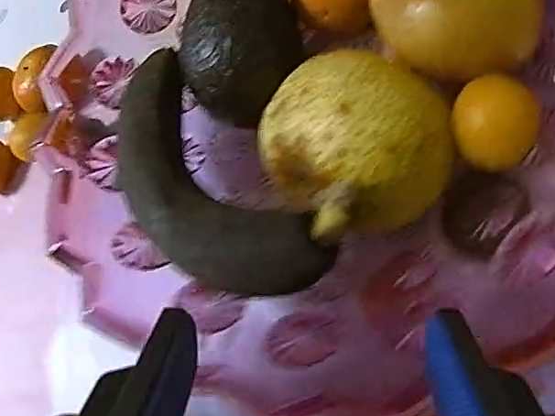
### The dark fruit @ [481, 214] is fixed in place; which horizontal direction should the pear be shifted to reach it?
right

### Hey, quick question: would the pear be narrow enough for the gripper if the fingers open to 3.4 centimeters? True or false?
false

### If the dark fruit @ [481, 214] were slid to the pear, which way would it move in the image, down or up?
up

